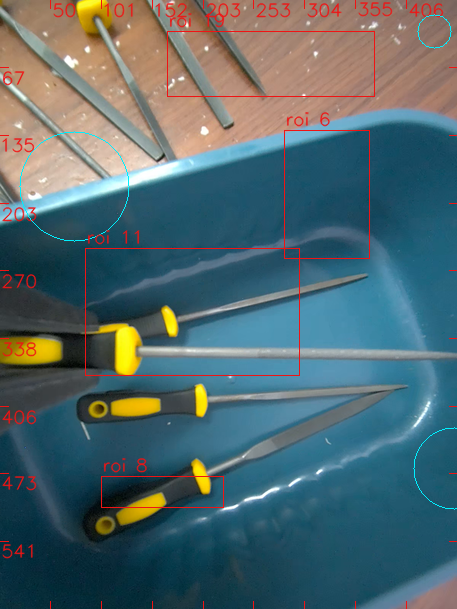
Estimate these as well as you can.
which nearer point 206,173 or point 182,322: point 206,173
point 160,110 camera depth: 170 mm
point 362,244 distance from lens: 161 mm
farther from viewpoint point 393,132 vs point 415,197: point 415,197
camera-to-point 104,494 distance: 127 mm
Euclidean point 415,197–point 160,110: 144 mm
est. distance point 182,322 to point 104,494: 101 mm
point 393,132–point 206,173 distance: 68 mm
